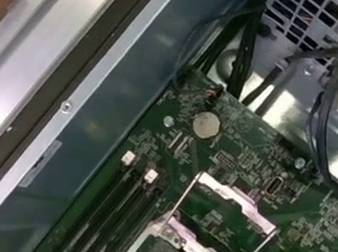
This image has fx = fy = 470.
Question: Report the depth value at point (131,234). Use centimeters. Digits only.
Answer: 33.0

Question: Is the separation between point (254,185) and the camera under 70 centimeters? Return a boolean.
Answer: True

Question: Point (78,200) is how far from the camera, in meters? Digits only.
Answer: 0.337

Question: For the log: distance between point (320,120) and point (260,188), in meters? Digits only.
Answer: 0.077

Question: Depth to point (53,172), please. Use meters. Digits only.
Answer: 0.261

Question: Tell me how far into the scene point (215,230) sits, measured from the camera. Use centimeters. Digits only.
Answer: 33.0

